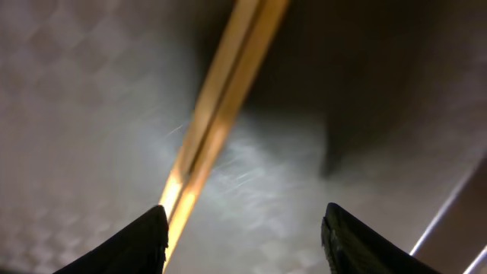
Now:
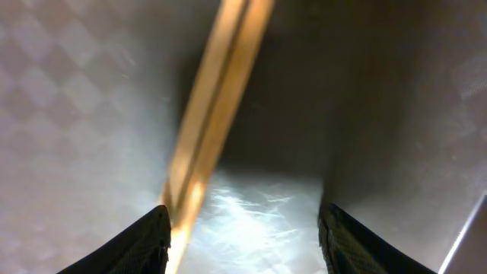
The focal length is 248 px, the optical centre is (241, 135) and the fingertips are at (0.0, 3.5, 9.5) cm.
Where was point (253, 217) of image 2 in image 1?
[266, 167]
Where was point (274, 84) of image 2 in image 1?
[299, 40]
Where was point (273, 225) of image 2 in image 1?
[283, 177]
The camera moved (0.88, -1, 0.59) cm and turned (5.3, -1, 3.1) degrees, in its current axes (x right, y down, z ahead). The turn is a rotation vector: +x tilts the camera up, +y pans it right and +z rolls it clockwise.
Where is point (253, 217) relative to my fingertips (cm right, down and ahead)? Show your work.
Match in image 1: (266, 167)
Lens distortion: small
With the camera's turn undone = (266, 167) rotated by (-5.3, 1, -3.1) degrees = (273, 189)
Shift in y = 189 - 217 = -28 px
Pixels from centre = 189 - 135 = 54 px
Depth = (focal length × move down - pixels from centre × move ahead) / shift = (248 × (-1) - 54 × 0.59) / (-28) = (-248 - 31.86) / (-28) = -279.86 / (-28) = 10.0 cm
Right of the camera = (x - centre x) × depth / focal length = (253 - 241) × 10.0 / 248 = 0.5 cm
Down from the camera = (y - centre y) × depth / focal length = (217 - 135) × 10.0 / 248 = 3.3 cm
Offset = (right, down, depth) - fingertips = (0.5, 3.3, 10.0) - (0.0, 3.5, 9.5) = (0.5, -0.2, 0.5) cm
Between the fingers? maybe
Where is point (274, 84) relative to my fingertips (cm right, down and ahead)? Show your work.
Match in image 1: (299, 40)
Lens distortion: small
With the camera's turn undone = (299, 40) rotated by (-5.3, 1, -3.1) degrees = (297, 62)
Shift in x = 297 - 274 = 23 px
Pixels from centre = 297 - 241 = 56 px
Depth = (focal length × move right - pixels from centre × move ahead) / shift = (248 × 0.88 - 56 × 0.59) / 23 = (218.24 - 33.04) / 23 = 185.2 / 23 = 8.1 cm
Right of the camera = (x - centre x) × depth / focal length = (274 - 241) × 8.1 / 248 = 1.1 cm
Down from the camera = (y - centre y) × depth / focal length = (84 - 135) × 8.1 / 248 = -1.7 cm
Offset = (right, down, depth) - fingertips = (1.1, -1.7, 8.1) - (0.0, 3.5, 9.5) = (1.1, -5.2, -1.4) cm
Between the fingers? no
